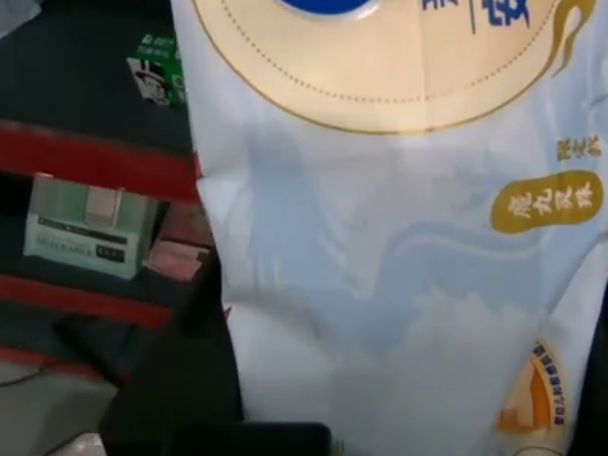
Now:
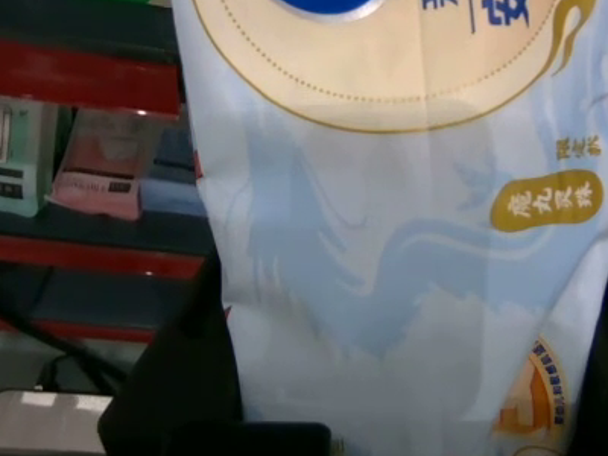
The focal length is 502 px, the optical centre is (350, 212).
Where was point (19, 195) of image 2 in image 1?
[121, 259]
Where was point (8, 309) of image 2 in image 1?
[96, 357]
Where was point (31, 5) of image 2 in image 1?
[161, 121]
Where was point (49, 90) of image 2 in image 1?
[167, 190]
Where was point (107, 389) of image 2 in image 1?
hidden
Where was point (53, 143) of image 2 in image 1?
[155, 214]
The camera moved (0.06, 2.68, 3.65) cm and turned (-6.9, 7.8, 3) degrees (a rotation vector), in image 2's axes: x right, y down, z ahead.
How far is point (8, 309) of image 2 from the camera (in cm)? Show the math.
Same point in image 1: (96, 357)
Lens distortion: small
With the camera's turn undone = (96, 357) rotated by (6.9, -7.8, -3) degrees = (20, 318)
Disparity in x = 20 - 8 = 12 px
Pixels from centre = 20 - 350 = -330 px
Depth = (focal length · move right - pixels from centre · move ahead) / disparity = (502 · 0.06 - (-330) · 3.65) / 12 = (30.12 - (-1204.5)) / 12 = 1234.62 / 12 = 102.9 cm
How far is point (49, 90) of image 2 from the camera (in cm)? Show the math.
Same point in image 1: (167, 190)
Lens distortion: small
With the camera's turn undone = (167, 190) rotated by (6.9, -7.8, -3) degrees = (80, 138)
Disparity in y = 138 - 90 = 48 px
Pixels from centre = 138 - 212 = -74 px
Depth = (focal length · move down - pixels from centre · move ahead) / disparity = (502 · 2.68 - (-74) · 3.65) / 48 = (1345.36 - (-270.1)) / 48 = 1615.46 / 48 = 33.7 cm
